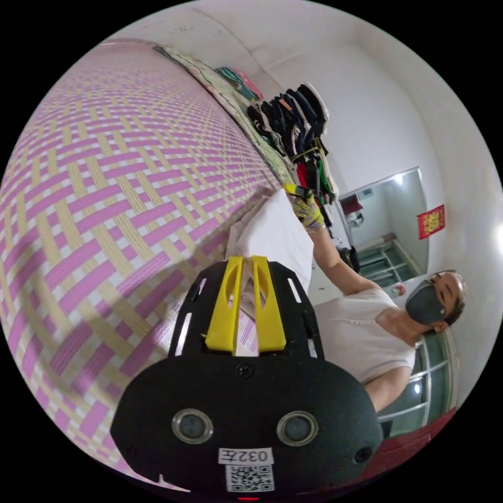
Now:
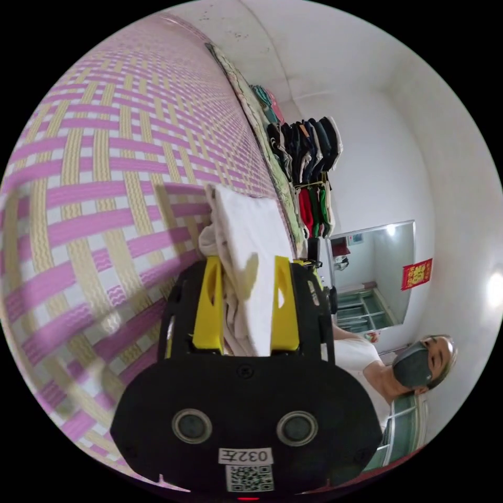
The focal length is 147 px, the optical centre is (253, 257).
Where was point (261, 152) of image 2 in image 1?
[249, 139]
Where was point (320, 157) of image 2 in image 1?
[309, 127]
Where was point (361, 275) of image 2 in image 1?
[378, 229]
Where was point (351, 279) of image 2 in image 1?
[370, 233]
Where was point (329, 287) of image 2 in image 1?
[348, 247]
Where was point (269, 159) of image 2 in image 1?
[258, 144]
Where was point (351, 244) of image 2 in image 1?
[362, 199]
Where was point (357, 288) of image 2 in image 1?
[376, 242]
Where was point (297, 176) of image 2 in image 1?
[290, 150]
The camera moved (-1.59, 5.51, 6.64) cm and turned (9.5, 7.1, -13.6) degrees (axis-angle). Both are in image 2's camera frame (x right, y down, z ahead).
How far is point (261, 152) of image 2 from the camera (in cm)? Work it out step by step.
Match in image 1: (249, 139)
Lens distortion: too large to triangulate
Estimated depth ≈ 71.3 cm
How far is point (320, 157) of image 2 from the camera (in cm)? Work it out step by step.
Match in image 1: (309, 127)
Lens distortion: too large to triangulate
Estimated depth ≈ 79.9 cm
